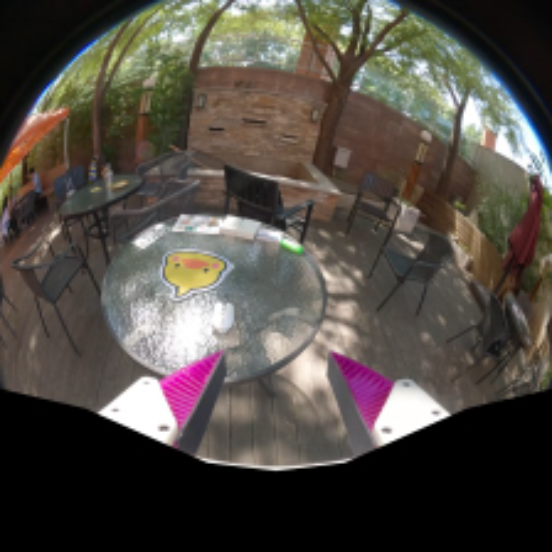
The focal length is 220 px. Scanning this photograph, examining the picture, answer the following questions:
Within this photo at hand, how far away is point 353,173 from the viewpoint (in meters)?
4.46

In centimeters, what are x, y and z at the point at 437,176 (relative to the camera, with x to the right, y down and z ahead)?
(445.1, -273.8, 416.7)

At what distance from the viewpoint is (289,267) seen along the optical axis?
0.79 meters

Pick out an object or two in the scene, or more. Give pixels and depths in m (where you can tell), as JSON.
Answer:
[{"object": "round glass table", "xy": [210, 301]}, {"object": "yellow mat", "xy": [195, 269], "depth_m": 0.686}]

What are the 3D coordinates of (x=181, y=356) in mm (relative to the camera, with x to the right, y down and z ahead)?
(-227, 193, 453)

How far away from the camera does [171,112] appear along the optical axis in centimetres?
262.4

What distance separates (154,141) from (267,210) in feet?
10.87

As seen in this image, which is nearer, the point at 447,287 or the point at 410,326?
the point at 410,326

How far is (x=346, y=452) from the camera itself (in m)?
0.84

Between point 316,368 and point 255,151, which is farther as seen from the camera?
point 255,151

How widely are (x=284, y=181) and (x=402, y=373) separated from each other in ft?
8.20

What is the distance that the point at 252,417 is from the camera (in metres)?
0.97

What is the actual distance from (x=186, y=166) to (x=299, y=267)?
1.77 metres

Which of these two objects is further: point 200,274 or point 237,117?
point 237,117

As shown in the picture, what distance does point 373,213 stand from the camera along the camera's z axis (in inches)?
100.31

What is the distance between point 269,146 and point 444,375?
4.62 meters

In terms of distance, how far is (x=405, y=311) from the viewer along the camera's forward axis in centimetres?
183.6

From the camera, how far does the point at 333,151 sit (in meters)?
4.10
